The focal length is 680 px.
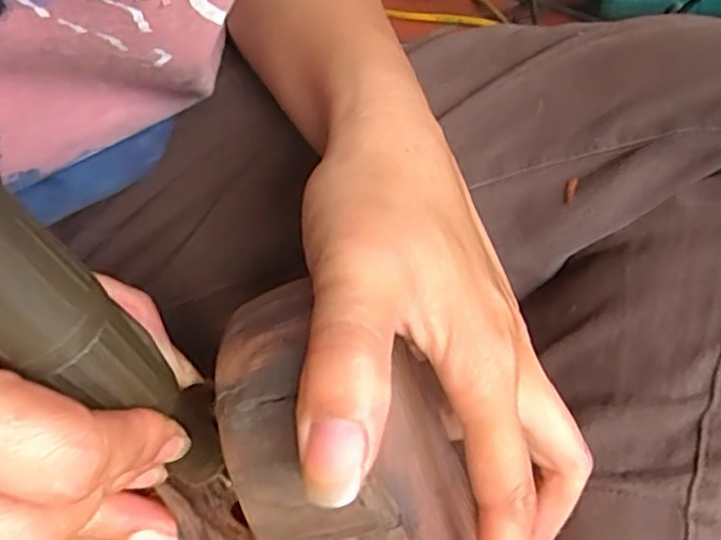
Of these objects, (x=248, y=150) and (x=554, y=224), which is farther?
(x=248, y=150)

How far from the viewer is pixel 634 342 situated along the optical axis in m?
0.25

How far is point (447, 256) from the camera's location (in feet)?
0.64

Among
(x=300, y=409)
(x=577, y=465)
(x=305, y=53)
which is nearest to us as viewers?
(x=300, y=409)

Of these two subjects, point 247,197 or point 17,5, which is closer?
point 17,5

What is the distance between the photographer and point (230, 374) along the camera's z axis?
0.18m

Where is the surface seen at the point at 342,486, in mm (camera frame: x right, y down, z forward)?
(-3, 45, 148)

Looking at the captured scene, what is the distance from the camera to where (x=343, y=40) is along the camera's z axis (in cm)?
24.0

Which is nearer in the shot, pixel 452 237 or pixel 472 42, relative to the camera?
pixel 452 237

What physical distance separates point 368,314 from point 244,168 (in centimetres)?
15.8

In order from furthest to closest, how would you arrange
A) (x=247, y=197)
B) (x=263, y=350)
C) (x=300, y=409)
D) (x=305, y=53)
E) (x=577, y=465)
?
(x=247, y=197)
(x=305, y=53)
(x=577, y=465)
(x=263, y=350)
(x=300, y=409)

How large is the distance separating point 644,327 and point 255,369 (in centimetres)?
15.1

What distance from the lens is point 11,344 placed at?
0.15m

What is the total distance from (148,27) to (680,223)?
0.21 metres

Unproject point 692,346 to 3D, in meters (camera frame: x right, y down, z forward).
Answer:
(0.122, 0.028, 0.243)

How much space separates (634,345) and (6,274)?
20.3 centimetres

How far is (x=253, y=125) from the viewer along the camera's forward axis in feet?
1.00

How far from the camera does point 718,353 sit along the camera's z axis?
24.0 cm

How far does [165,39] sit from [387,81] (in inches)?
2.82

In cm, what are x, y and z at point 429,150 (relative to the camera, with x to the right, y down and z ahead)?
(2.2, -3.8, 21.4)

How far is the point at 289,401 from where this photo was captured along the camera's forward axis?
16.9cm

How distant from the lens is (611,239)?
0.28 metres

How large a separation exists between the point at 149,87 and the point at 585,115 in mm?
177
